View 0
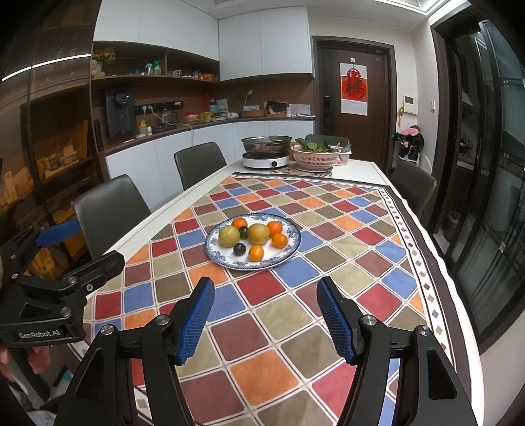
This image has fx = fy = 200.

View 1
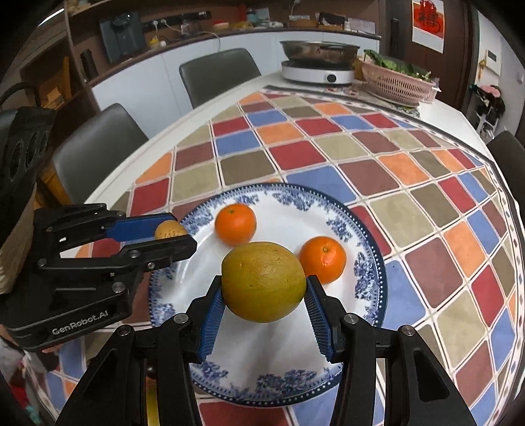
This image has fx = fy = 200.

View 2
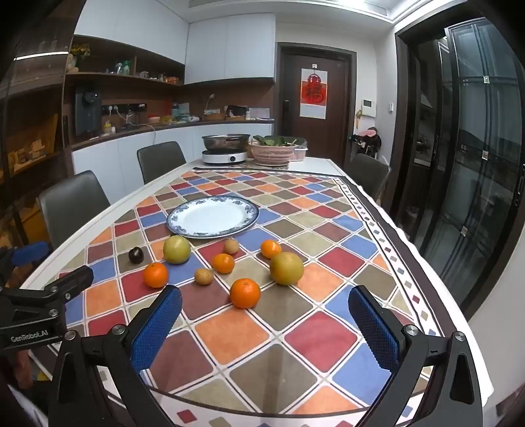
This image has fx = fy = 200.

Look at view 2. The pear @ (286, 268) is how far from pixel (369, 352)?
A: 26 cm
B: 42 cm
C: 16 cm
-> C
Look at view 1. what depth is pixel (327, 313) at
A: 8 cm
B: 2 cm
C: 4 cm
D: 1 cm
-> A
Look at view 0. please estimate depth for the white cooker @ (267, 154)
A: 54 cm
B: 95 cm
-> B
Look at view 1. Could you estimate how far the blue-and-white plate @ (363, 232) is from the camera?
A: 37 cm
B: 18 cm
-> B
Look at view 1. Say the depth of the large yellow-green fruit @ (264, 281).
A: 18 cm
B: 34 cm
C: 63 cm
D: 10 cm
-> D
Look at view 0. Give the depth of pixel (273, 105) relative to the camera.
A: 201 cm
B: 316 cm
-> A
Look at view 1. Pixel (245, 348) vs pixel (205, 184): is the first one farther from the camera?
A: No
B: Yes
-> A
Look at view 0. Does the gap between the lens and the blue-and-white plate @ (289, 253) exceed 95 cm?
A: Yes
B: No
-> B
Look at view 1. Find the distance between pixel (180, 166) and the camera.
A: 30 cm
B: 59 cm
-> A
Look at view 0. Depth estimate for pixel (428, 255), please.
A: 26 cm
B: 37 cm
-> B
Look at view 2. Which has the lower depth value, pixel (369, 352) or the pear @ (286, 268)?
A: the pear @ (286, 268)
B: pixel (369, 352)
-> B
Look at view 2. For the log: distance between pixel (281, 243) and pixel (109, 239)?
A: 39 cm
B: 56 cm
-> A
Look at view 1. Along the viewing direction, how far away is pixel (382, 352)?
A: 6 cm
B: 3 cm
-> A
